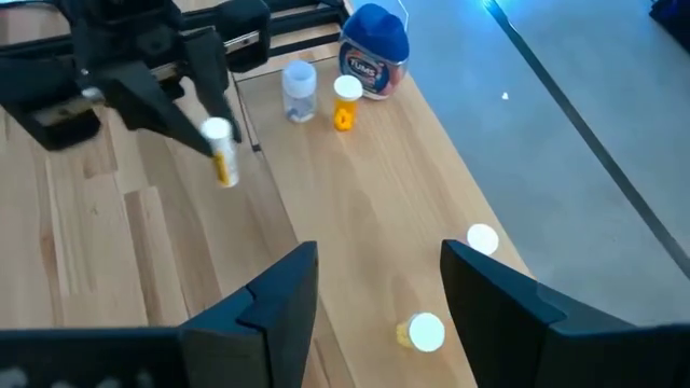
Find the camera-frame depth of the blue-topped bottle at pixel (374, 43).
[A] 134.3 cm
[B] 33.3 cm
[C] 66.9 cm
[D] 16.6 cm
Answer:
[B]
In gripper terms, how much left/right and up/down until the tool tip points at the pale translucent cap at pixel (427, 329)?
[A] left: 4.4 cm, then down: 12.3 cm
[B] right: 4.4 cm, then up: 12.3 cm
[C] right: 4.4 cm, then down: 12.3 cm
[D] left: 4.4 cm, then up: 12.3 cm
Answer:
[C]
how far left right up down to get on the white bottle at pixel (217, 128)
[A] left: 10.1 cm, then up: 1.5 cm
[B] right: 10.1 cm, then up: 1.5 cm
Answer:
[A]
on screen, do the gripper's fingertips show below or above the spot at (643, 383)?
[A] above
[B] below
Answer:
[A]
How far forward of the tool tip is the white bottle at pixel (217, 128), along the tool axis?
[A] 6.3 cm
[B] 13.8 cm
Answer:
[B]
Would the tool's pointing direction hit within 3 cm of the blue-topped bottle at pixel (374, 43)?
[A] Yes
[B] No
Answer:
[B]
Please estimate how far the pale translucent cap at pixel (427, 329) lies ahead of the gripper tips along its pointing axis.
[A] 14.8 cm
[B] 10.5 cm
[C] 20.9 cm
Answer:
[B]
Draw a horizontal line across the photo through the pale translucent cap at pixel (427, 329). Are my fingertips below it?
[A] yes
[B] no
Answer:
[B]
